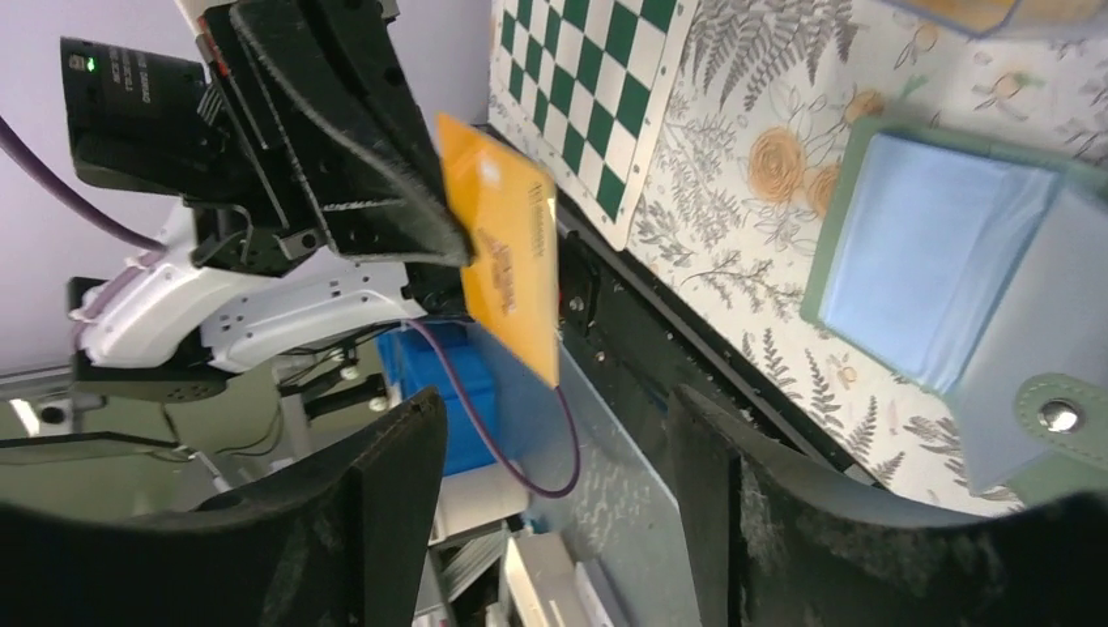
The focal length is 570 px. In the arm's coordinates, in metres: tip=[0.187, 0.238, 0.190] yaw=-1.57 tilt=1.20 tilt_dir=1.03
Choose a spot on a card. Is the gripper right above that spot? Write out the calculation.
Card: pixel (507, 255)
Where the gripper would land: (974, 296)
Offset right in the image ~ -0.045 m
Offset up in the image ~ 0.025 m
Image right, in the arm's axes = (cos(yaw), sin(yaw)) = (cos(-1.57), sin(-1.57)) = (0.001, -1.000)
Image up, in the arm's axes = (-sin(yaw), cos(yaw)) = (1.000, 0.001)
Move = offset right * image right + offset up * image up = -0.045 * (0.001, -1.000) + 0.025 * (1.000, 0.001) = (0.025, 0.045) m
New position = tip + move = (0.187, 0.238) + (0.025, 0.045) = (0.212, 0.283) m
Length of the move = sqrt(0.025**2 + 0.045**2) = 0.051 m
Lined up (within 0.02 m)? 0.051 >= 0.02, so no
